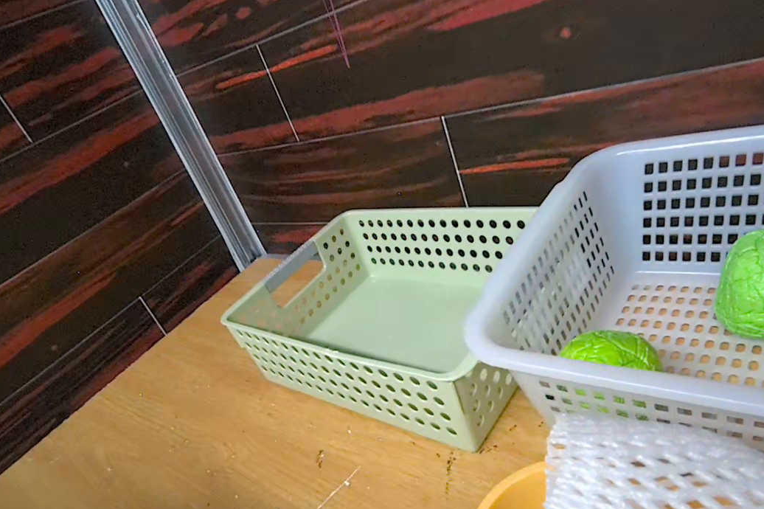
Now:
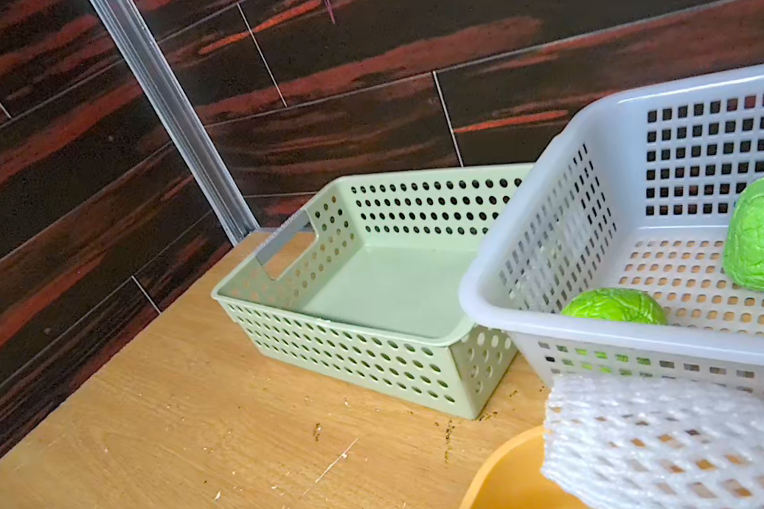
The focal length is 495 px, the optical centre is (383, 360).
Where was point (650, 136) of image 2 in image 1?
[647, 186]
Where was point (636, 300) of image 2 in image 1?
[633, 344]
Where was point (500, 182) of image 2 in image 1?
[503, 223]
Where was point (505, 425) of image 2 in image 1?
[506, 459]
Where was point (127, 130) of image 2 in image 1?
[142, 156]
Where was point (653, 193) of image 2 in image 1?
[649, 240]
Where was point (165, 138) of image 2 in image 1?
[178, 165]
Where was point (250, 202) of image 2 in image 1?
[258, 229]
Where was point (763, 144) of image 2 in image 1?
[753, 200]
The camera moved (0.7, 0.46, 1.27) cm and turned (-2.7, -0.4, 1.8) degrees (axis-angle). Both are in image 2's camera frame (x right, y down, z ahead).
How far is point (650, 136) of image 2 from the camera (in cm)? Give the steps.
In image 1: (647, 186)
Lens distortion: small, but non-square pixels can throw off triangulation
Depth ≈ 39.6 cm
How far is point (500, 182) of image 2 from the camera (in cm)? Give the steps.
In image 1: (503, 223)
Lens distortion: small, but non-square pixels can throw off triangulation
Depth ≈ 44.9 cm
